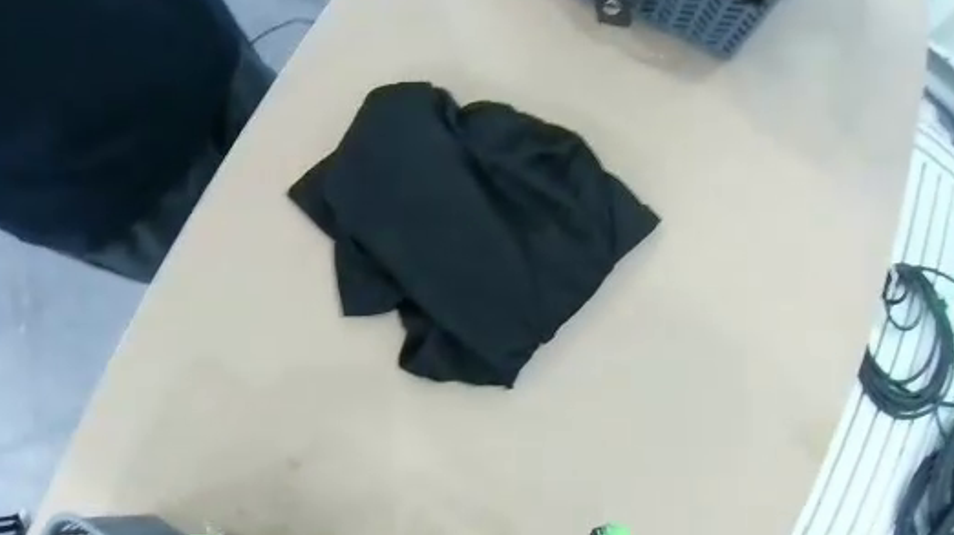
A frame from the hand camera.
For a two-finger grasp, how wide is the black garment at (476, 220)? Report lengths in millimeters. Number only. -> 226
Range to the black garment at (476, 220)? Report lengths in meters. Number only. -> 0.490
